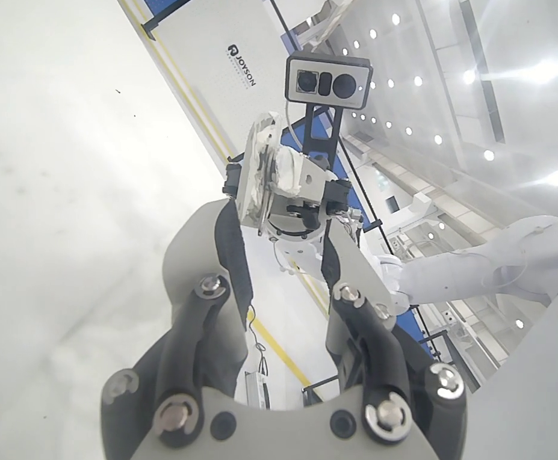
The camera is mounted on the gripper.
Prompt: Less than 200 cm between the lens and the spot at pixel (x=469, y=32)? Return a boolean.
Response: False

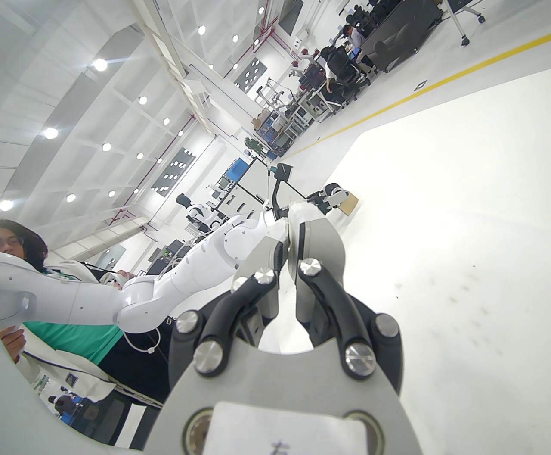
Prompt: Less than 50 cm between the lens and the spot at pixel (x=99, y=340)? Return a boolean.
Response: False

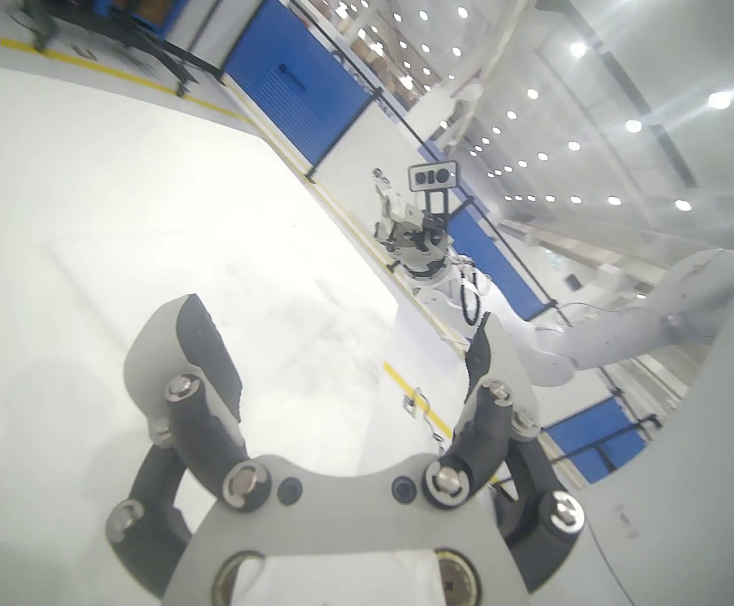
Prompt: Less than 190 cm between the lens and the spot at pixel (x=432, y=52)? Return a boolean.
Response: False

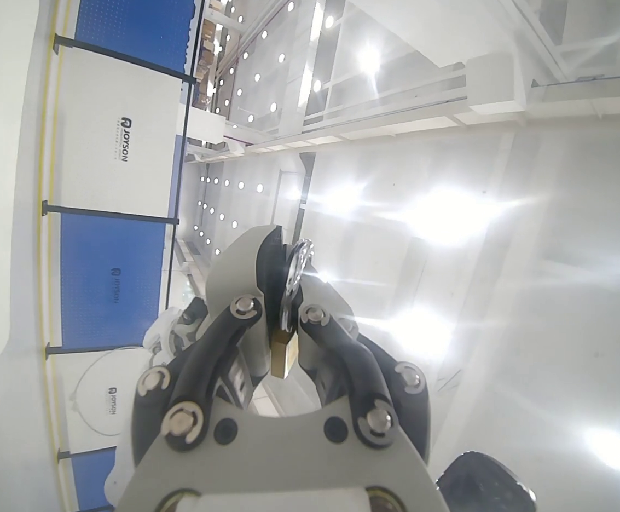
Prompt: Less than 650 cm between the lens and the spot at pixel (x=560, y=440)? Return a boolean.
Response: True

